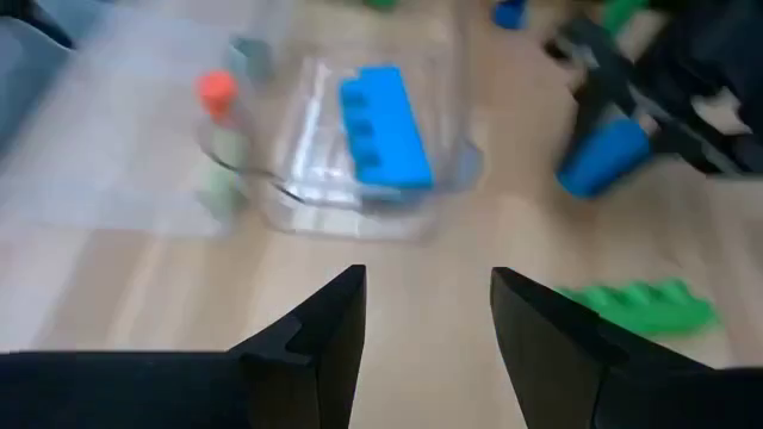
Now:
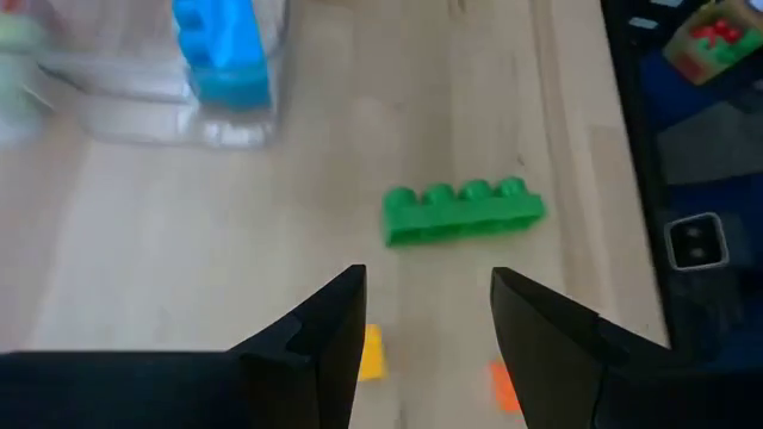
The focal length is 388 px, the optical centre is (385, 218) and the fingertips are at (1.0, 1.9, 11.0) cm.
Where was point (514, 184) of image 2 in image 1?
[675, 287]
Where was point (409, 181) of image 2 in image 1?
[560, 280]
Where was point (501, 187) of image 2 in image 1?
[661, 289]
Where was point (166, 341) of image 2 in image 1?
out of view
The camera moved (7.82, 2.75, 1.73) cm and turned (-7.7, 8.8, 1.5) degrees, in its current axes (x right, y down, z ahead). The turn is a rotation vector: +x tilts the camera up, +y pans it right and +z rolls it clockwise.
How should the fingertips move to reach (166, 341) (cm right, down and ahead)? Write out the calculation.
In image 1: out of view, so can't triangulate
Depth by eye ≈ 25.2 cm
Right of the camera ≈ -14.4 cm
Down from the camera ≈ 8.1 cm
From the fingertips = (right, down, depth) − fingertips = (-14.4, 8.1, 25.2) − (1.0, 1.9, 11.0) = (-15.4, 6.2, 14.2) cm
Would the fingertips close on that exact spot? no
